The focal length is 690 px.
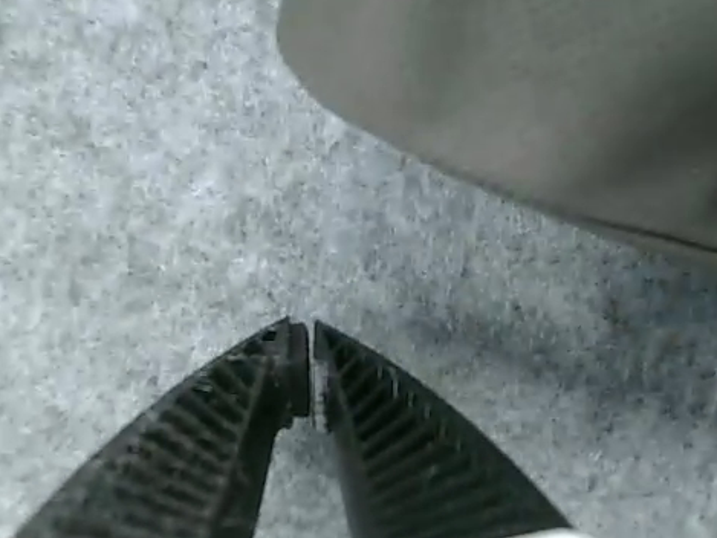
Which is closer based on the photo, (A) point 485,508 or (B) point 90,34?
(A) point 485,508

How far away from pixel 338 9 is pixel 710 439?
11.7 centimetres

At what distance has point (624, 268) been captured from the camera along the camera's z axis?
0.480ft

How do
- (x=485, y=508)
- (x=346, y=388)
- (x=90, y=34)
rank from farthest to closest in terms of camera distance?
(x=90, y=34) → (x=346, y=388) → (x=485, y=508)

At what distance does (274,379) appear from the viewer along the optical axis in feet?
0.38

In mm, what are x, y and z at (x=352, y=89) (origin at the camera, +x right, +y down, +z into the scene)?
(-1, -36, 138)

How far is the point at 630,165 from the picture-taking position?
13.0 centimetres

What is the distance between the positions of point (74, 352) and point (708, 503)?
0.13 metres

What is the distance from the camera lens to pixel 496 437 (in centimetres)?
14.3

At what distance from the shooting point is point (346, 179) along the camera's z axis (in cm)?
13.9

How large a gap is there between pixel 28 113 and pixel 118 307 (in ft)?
0.13

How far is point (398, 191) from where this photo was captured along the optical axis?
0.459 feet

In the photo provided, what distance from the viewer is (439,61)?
133 mm

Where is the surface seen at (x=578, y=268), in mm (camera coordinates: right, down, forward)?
(46, 0, 145)

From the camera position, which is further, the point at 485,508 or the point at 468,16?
the point at 468,16

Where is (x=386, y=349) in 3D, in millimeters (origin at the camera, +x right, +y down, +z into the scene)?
(6, 16, 140)

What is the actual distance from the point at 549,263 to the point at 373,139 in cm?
4.4

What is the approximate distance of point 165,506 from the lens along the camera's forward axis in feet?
0.29

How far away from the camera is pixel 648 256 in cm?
14.7

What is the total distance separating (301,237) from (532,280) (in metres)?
0.05

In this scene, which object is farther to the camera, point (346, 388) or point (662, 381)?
point (662, 381)

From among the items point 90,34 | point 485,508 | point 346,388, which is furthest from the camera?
point 90,34
